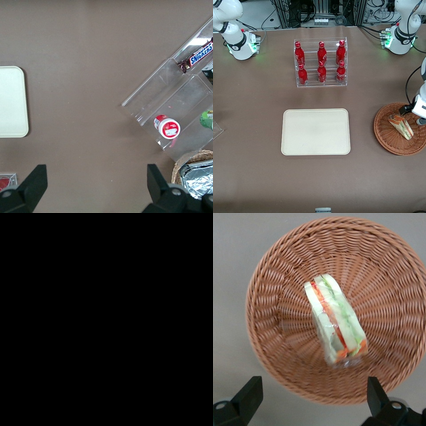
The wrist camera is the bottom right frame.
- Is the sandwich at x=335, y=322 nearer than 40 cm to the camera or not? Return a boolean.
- true
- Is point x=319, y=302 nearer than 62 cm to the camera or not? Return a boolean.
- true
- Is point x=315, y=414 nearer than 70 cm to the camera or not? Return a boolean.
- true
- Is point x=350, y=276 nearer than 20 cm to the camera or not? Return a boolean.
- false
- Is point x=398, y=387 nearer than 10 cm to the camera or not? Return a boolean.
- false
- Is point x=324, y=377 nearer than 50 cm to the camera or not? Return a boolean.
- true
